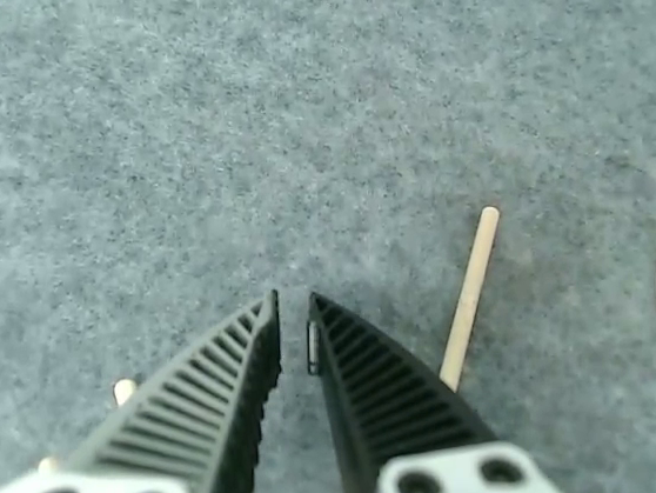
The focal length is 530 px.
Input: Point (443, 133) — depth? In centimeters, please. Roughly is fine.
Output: Estimated at 18 cm.
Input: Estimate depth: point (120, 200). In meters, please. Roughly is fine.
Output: About 0.17 m from the camera.
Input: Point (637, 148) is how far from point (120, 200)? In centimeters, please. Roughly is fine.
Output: Somewhere around 17 cm.
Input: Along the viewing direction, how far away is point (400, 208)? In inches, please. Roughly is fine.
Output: About 7 in.
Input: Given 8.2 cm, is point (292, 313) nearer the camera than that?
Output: No.
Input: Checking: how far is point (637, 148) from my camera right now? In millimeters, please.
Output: Roughly 183 mm from the viewpoint.
